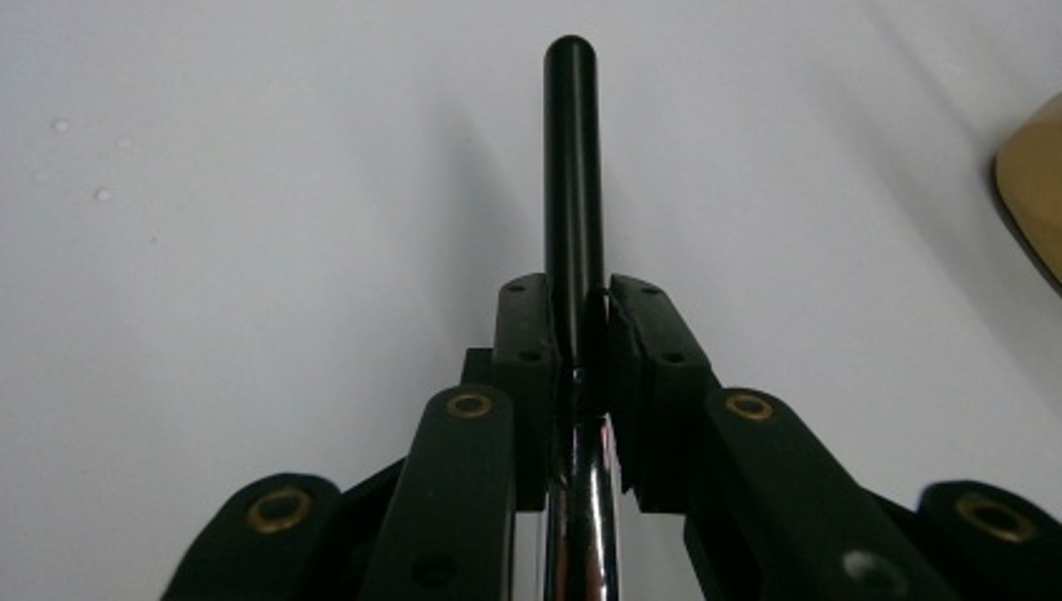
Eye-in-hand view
So how far away from us is the slim black pen-like rod seen at column 572, row 154 in this picture, in centimetres? Answer in JSON.
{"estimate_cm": 9.5}
What would a ruler say the slim black pen-like rod seen at column 572, row 154 is, lengthwise, in centimetres? Answer in JSON.
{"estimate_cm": 6.0}
